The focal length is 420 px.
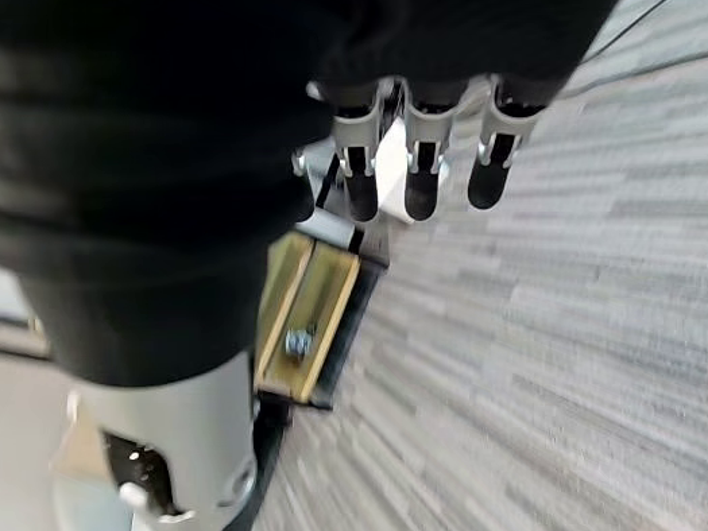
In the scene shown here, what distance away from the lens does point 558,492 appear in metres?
0.70

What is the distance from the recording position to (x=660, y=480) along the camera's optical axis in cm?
58.8

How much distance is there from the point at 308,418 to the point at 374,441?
1.422 ft

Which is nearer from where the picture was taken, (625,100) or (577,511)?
(577,511)

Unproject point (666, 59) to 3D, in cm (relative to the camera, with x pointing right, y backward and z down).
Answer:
(57.8, -83.2, -37.9)

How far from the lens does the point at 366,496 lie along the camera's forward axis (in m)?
1.07

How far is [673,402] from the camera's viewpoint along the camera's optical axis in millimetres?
612

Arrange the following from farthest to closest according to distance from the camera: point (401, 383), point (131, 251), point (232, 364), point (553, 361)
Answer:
point (401, 383), point (553, 361), point (232, 364), point (131, 251)

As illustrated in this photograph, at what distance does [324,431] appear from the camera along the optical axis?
1.37 m

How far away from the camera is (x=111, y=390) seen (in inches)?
2.46

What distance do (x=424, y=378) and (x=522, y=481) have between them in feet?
1.14

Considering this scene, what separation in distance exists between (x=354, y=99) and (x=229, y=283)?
0.08 metres

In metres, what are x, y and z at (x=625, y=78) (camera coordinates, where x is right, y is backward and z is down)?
(0.539, -0.895, -0.370)

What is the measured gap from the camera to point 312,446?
1.40 meters

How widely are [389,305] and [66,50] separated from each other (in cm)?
129.2

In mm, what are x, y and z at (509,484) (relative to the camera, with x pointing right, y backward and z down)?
(287, -772, 407)

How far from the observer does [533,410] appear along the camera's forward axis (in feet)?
2.59

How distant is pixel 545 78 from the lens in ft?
0.27

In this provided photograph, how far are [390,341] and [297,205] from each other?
3.935 ft

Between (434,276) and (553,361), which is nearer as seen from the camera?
(553,361)

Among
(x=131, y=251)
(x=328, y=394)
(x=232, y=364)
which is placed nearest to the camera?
(x=131, y=251)

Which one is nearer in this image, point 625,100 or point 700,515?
point 700,515

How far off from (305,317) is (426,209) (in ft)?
4.20
